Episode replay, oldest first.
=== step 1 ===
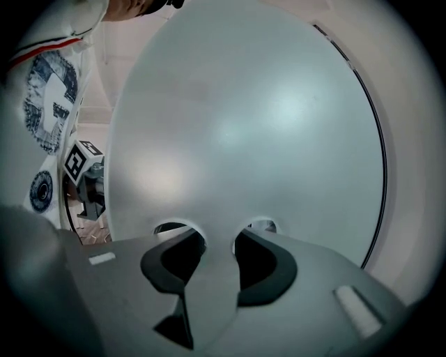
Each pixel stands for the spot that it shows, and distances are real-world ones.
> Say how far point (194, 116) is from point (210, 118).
1.6 cm
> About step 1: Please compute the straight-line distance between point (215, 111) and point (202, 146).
4.1 cm
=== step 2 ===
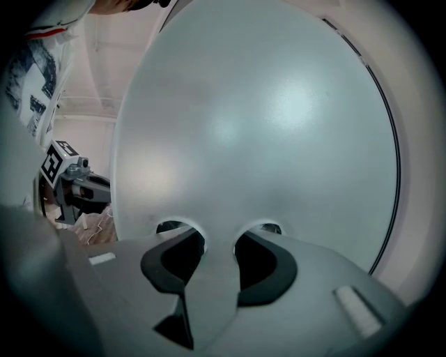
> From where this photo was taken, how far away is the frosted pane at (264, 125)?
9.4 cm
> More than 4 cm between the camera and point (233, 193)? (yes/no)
yes
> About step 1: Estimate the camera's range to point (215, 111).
10.1 cm
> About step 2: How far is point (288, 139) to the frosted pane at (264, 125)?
2.8 cm
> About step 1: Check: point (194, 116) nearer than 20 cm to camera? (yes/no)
yes
